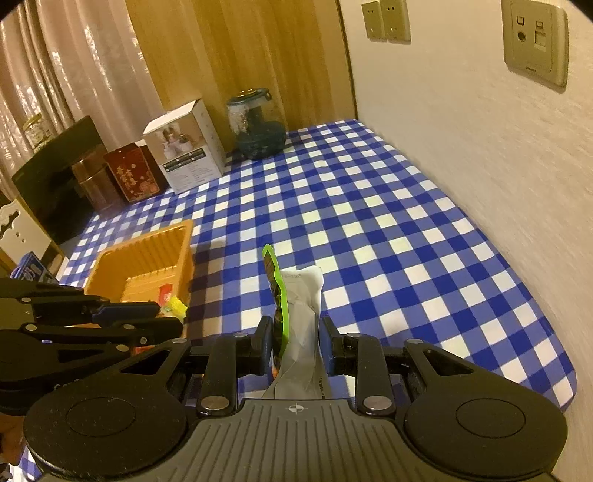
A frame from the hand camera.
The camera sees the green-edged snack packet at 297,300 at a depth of 0.145 metres.
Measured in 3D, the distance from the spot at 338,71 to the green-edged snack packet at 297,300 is 0.715 metres.
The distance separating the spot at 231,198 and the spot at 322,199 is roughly 0.198 metres.
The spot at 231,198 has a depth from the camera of 0.559 metres.
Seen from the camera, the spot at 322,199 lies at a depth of 0.485 metres.
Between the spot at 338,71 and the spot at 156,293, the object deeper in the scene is the spot at 338,71.
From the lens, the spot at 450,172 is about 0.396 metres away.
